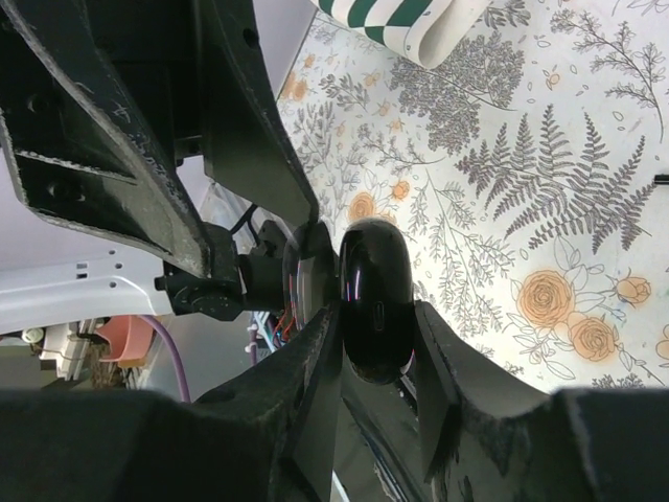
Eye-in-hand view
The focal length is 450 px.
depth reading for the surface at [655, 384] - 239 millimetres
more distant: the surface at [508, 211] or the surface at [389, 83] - the surface at [389, 83]
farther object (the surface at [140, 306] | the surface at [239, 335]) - the surface at [239, 335]
